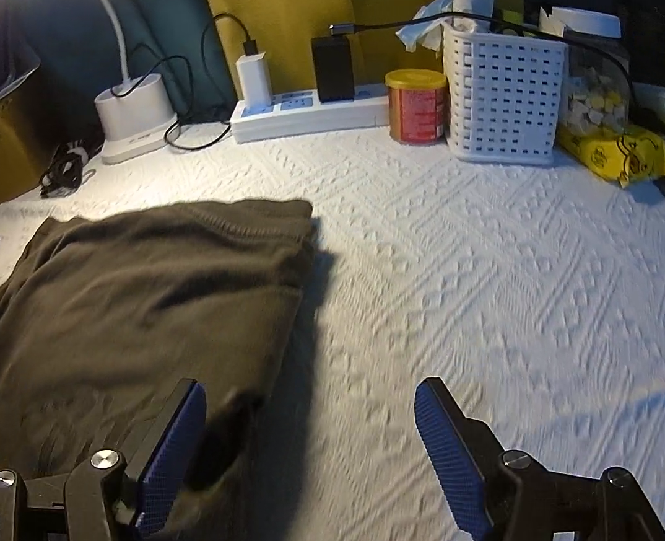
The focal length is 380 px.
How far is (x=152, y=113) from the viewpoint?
409 mm

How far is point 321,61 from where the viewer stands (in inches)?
13.28

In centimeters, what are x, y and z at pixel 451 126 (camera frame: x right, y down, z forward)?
(10.7, -12.8, 31.3)

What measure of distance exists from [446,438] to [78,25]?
0.54m

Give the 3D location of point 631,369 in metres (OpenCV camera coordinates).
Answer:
(0.164, 0.052, 0.155)

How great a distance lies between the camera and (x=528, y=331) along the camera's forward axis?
0.608 ft

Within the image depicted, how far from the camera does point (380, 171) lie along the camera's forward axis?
1.019ft

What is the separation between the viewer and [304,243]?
0.727 feet

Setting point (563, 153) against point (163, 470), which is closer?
point (163, 470)

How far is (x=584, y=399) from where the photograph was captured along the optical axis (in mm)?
151

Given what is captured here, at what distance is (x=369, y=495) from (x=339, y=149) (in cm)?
29.1

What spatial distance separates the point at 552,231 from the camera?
0.24 m

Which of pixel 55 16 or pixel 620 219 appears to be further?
pixel 55 16

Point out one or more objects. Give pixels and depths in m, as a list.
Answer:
- red can (416, 103): 0.311 m
- white basket (503, 93): 0.261 m
- yellow packet (617, 155): 0.246 m

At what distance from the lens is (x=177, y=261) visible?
0.22m

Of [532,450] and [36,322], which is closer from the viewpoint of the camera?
[532,450]

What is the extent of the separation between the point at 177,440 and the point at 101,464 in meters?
0.02

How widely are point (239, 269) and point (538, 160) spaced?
0.27 meters
